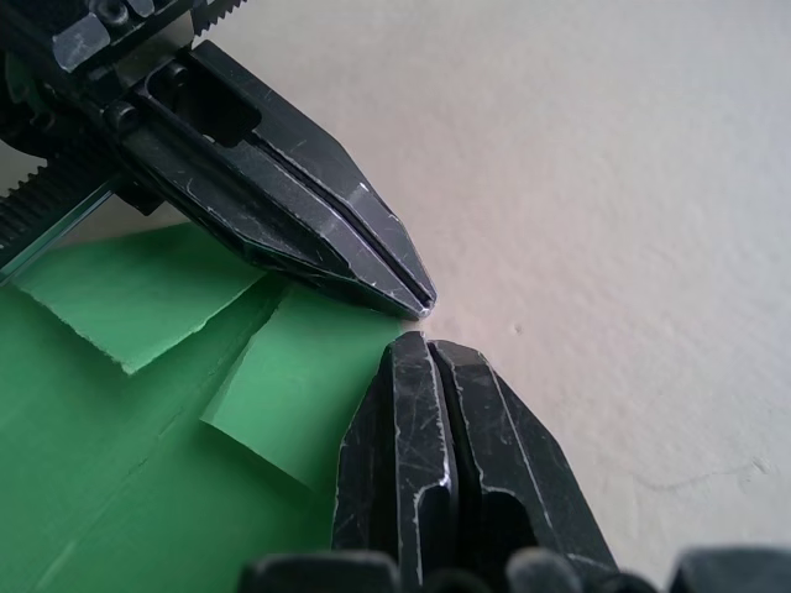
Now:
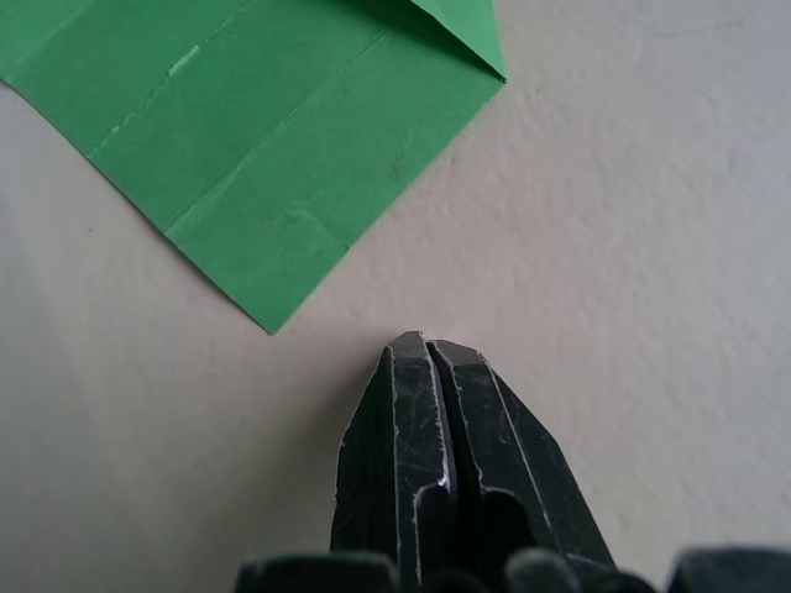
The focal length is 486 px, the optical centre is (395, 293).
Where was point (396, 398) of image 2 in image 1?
on the gripper
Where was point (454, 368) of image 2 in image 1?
on the gripper
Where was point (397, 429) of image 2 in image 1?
on the gripper
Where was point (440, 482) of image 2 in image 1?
on the gripper
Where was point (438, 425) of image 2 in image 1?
on the gripper
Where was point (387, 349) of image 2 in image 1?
on the gripper
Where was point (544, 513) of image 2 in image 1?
on the gripper
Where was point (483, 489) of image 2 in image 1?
on the gripper
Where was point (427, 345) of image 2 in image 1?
on the gripper
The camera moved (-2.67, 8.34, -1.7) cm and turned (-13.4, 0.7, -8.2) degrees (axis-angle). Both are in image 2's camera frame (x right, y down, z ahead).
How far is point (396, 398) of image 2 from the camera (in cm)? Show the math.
In image 1: it moves with the camera, so can't triangulate
Depth: about 7.0 cm
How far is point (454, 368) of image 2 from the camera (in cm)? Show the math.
In image 1: it moves with the camera, so can't triangulate
Depth: about 7.7 cm
